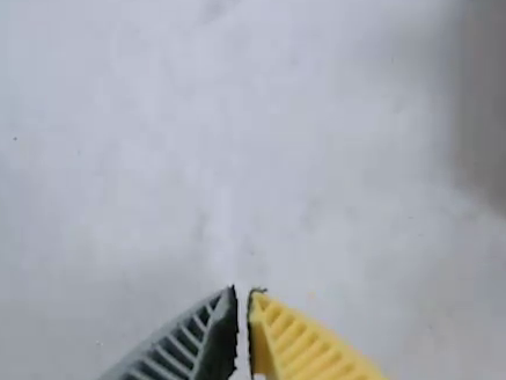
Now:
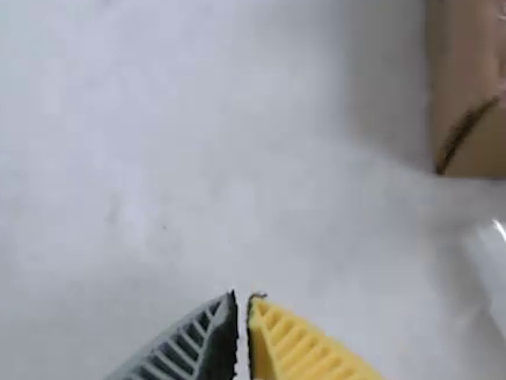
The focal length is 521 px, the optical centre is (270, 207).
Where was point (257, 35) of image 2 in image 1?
[361, 68]
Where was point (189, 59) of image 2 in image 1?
[287, 85]
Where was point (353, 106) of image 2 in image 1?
[459, 153]
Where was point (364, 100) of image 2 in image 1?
[471, 148]
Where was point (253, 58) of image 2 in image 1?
[354, 91]
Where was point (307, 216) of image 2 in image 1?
[400, 264]
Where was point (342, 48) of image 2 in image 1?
[450, 91]
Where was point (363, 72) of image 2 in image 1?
[472, 119]
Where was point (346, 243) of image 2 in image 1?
[443, 302]
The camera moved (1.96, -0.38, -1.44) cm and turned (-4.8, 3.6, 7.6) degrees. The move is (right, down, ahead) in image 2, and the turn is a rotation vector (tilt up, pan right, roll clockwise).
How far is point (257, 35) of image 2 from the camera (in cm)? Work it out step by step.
Same point in image 1: (361, 68)
Lens distortion: small
With the camera's turn undone = (361, 68) rotated by (4.8, -3.6, -7.6) degrees = (307, 13)
Disparity in x = 307 - 257 = 50 px
Pixels from centre = 307 - 270 = 37 px
Depth = (focal length * move right - pixels from centre * move ahead) / disparity = (521 * 1.96 - 37 * (-1.44)) / 50 = (1021.16 - (-53.28)) / 50 = 1074.44 / 50 = 21.5 cm
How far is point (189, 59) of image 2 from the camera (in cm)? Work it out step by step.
Same point in image 1: (287, 85)
Lens distortion: small
With the camera's turn undone = (287, 85) rotated by (4.8, -3.6, -7.6) degrees = (235, 39)
Disparity in x = 235 - 189 = 46 px
Pixels from centre = 235 - 270 = -35 px
Depth = (focal length * move right - pixels from centre * move ahead) / disparity = (521 * 1.96 - (-35) * (-1.44)) / 46 = (1021.16 - 50.4) / 46 = 970.76 / 46 = 21.1 cm
